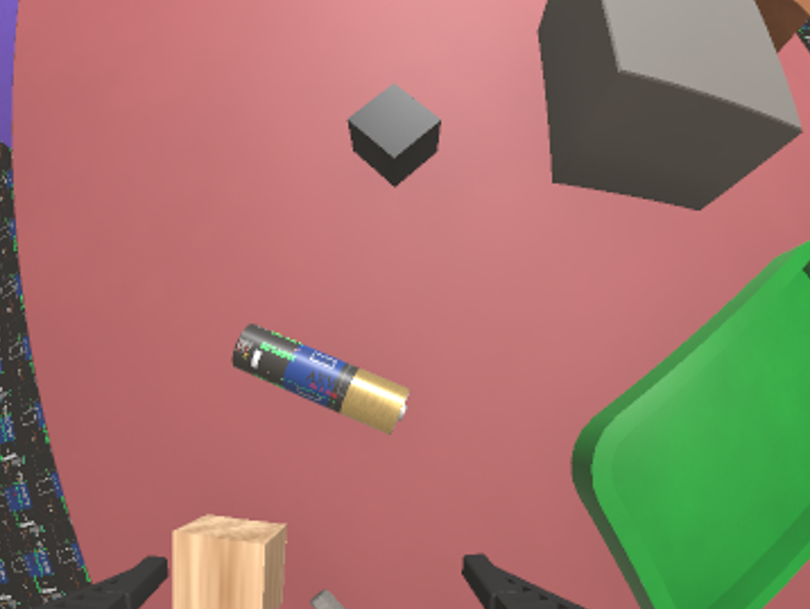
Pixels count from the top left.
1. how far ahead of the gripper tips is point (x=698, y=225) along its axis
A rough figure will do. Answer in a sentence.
Projected onto the approach axis, the distance from the fingertips to point (x=698, y=225) comes to 0.03 m.
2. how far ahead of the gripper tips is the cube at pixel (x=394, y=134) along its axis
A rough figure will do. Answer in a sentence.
Projected onto the approach axis, the distance from the fingertips to the cube at pixel (x=394, y=134) comes to 0.02 m.
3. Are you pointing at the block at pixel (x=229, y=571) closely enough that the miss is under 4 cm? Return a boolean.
true
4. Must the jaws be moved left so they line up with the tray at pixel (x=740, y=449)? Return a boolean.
false
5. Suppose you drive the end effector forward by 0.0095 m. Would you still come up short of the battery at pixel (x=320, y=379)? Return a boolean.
true
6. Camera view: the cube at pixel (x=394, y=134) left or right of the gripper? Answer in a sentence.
Relative to the end effector, the cube at pixel (x=394, y=134) falls on the right.
